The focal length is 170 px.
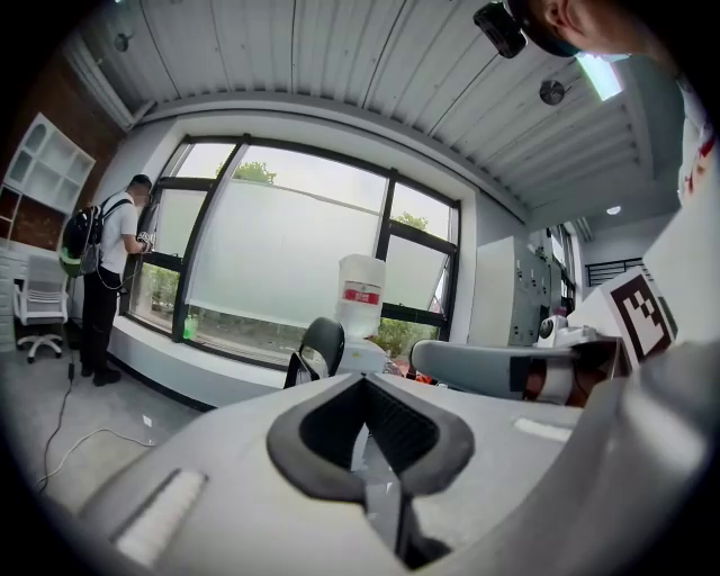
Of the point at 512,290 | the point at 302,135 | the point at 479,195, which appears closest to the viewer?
the point at 512,290

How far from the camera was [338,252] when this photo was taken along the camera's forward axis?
146.6cm

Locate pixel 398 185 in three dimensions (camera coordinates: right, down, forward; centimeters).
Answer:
(40.7, -116.1, 168.3)

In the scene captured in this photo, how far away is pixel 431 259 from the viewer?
5.640ft

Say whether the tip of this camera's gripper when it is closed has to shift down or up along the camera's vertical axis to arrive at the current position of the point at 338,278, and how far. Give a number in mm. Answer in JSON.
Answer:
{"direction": "up", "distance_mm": 155}

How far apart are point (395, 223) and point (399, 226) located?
0.06 m

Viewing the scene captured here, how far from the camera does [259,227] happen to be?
1.30 meters

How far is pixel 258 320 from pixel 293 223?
886mm

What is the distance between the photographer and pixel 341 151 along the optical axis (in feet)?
4.72

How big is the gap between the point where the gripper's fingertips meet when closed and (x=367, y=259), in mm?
765

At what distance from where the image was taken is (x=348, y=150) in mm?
1413

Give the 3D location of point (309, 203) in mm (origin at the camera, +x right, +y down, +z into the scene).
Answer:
(-473, -795, 1416)

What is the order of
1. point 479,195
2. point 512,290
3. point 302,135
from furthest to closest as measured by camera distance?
point 479,195 → point 302,135 → point 512,290

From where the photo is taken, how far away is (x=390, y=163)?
150.5 centimetres

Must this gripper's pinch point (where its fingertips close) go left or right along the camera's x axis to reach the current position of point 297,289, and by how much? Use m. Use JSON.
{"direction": "left", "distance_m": 0.546}

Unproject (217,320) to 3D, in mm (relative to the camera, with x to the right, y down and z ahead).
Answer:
(-1248, 260, 1205)

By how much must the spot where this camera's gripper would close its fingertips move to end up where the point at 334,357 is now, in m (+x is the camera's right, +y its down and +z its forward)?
(-0.112, 0.203, 0.510)

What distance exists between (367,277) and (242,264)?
1130mm

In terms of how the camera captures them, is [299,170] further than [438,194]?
No

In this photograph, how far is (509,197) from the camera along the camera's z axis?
159.1 centimetres

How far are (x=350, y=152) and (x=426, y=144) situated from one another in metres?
0.76

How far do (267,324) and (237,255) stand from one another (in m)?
0.64

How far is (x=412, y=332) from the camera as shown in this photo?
65.30 inches

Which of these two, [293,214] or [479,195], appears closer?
[293,214]

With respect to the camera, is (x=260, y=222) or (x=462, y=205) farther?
(x=462, y=205)

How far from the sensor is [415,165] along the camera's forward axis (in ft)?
4.77

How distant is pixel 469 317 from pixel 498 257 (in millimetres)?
599
